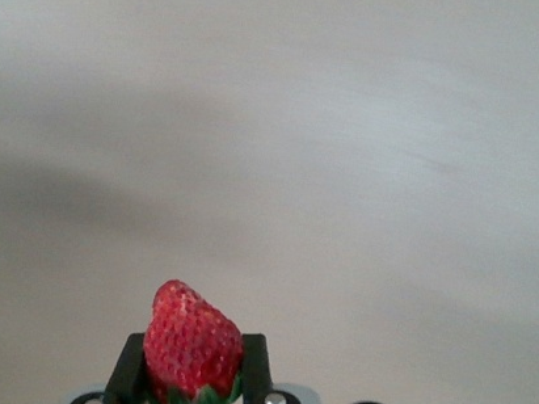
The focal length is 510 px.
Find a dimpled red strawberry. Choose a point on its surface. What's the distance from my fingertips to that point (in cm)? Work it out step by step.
Where the fingertips would meet: pixel (196, 360), depth ≈ 16.4 cm
Dimpled red strawberry: pixel (193, 346), depth ≈ 13.2 cm
Forward = object depth − fingertip depth = 13.2 − 16.4 = -3.2 cm
Right of the fingertips ≈ 0.1 cm
Down from the fingertips ≈ -1.5 cm
Distance = √(forward² + right² + down²) = √((-3.2)² + 0.1² + (-1.5)²) = 3.5 cm
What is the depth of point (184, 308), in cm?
13.8
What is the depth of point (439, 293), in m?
0.36
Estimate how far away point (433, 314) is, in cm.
36.0
